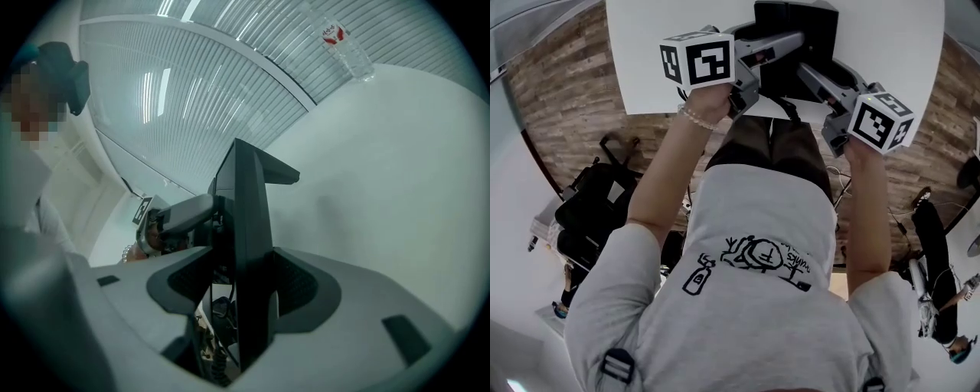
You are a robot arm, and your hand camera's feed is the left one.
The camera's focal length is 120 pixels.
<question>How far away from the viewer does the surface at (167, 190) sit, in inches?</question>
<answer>around 48.9 in</answer>
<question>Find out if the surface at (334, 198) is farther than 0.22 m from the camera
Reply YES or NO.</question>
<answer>NO</answer>
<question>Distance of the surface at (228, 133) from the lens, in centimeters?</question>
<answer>around 51.7 cm</answer>
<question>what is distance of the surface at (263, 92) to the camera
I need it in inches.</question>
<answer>around 13.6 in</answer>
